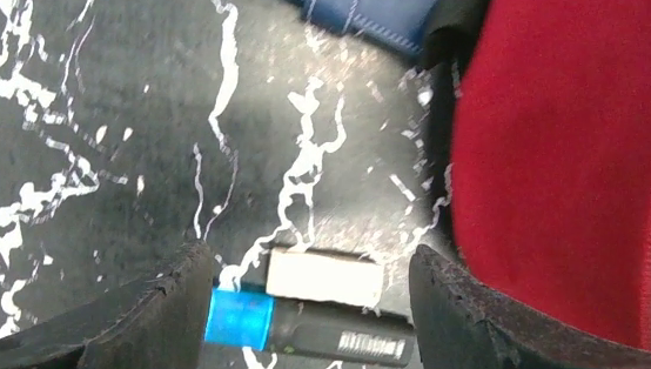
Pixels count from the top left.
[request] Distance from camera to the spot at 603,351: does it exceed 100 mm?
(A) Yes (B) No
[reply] (B)
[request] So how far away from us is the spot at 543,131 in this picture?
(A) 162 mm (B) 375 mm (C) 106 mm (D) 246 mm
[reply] (A)
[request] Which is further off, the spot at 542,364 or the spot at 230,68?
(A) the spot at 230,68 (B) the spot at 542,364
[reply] (A)
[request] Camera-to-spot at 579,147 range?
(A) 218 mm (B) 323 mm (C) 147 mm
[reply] (C)
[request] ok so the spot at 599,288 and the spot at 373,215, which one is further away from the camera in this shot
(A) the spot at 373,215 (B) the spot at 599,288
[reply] (A)
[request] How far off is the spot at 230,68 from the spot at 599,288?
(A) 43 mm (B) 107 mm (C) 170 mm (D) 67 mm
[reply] (C)
